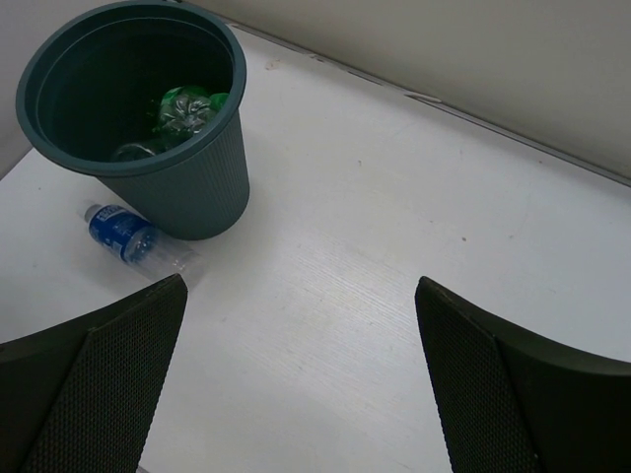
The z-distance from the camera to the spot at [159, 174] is 377mm.
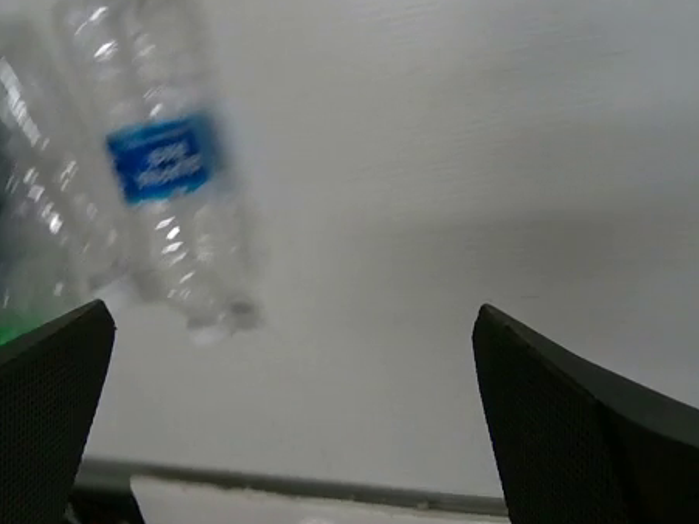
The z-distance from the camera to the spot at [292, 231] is 398mm.
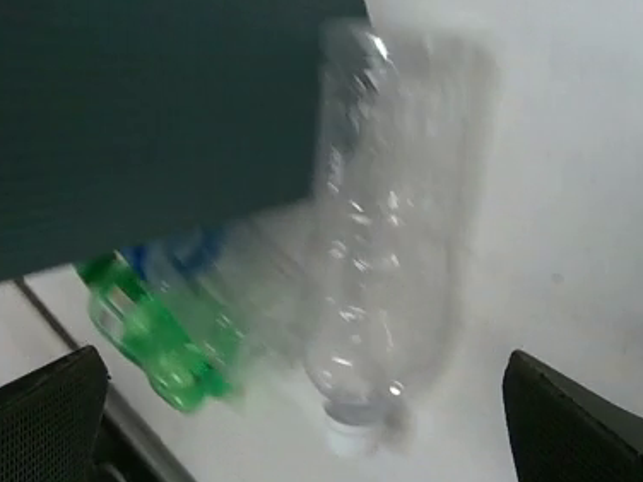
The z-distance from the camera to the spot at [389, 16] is 339mm.
